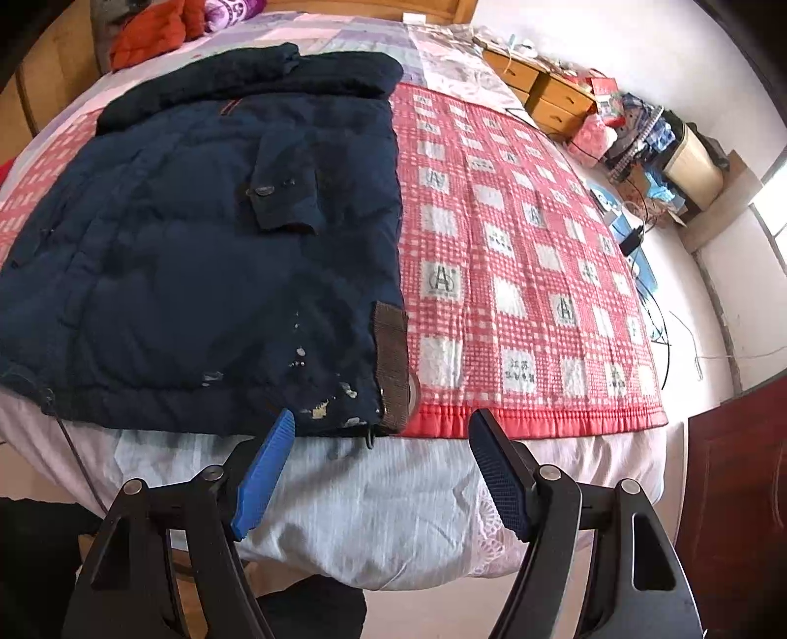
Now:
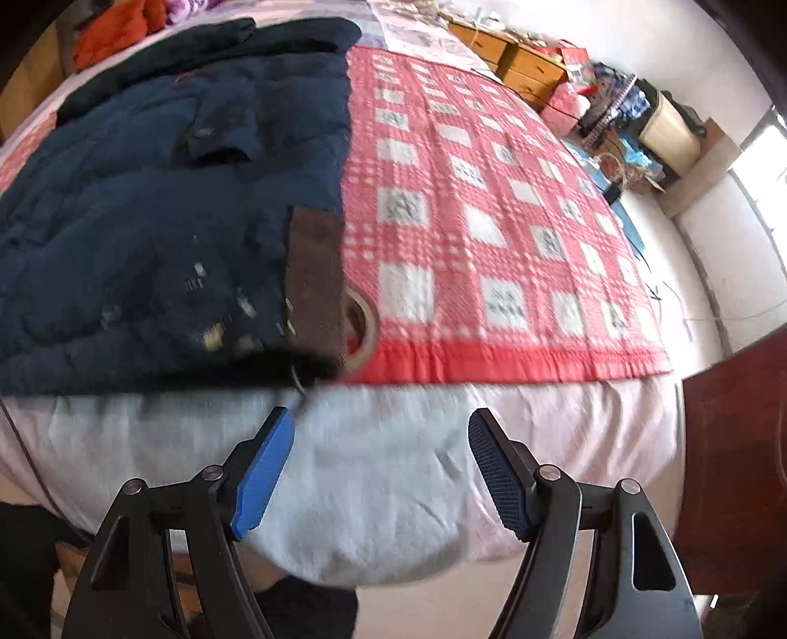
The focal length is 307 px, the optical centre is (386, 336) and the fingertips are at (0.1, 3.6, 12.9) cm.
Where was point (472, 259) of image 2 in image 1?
[497, 332]
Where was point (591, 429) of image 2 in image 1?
[581, 477]
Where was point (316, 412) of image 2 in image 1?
[366, 457]
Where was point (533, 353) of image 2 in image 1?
[538, 413]
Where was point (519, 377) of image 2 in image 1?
[523, 434]
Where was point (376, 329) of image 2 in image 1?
[416, 396]
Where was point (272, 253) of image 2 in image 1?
[364, 347]
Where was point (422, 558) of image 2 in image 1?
[433, 570]
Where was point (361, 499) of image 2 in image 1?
[394, 523]
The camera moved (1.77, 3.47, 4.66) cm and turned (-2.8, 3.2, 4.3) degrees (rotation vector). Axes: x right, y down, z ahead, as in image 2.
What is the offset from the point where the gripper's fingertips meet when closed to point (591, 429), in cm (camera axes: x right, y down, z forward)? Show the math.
In image 1: (581, 477)
Lens distortion: too large to triangulate
Depth ≈ 20.4 cm
Right of the camera ≈ 17.0 cm
Down from the camera ≈ 7.7 cm
Offset = (right, down, depth) − fingertips = (17.0, 7.7, 20.4) − (0.1, 3.6, 12.9) = (16.9, 4.1, 7.5) cm
Between the fingers? no
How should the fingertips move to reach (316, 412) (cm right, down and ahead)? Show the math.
In image 1: (366, 457)
Lens distortion: small
With the camera's turn undone = (366, 457) rotated by (2.8, -3.2, -4.3) degrees = (358, 442)
Disparity in x = 358 − 316 = 42 px
Pixels from centre = 358 − 386 = -28 px
Depth = (focal length × move right − pixels from centre × move ahead) / disparity = (307 × 1.77 − (-28) × 4.66) / 42 = (543.39 − (-130.48)) / 42 = 673.87 / 42 = 16.0 cm
Right of the camera ≈ -3.8 cm
Down from the camera ≈ 4.1 cm
Offset = (right, down, depth) − fingertips = (-3.8, 4.1, 16.0) − (0.1, 3.6, 12.9) = (-3.9, 0.5, 3.1) cm
Between the fingers? no
